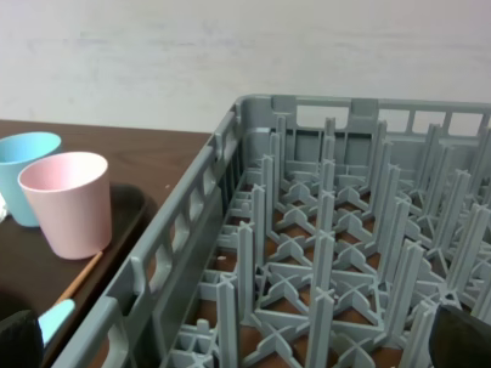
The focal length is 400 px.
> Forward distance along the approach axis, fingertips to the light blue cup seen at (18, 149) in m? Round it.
Around 0.33 m forward.
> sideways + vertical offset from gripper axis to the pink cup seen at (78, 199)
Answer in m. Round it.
The alignment correction needed for the pink cup seen at (78, 199) in the end effector's frame is 0.13 m left and 0.07 m down.
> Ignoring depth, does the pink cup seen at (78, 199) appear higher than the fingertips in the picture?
Yes.
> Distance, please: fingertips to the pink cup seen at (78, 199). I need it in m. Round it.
It's 0.27 m.
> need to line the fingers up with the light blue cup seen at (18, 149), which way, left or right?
Confirmed: left.
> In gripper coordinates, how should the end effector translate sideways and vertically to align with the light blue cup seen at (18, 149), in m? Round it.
The gripper should go 0.23 m left and 0.06 m down.
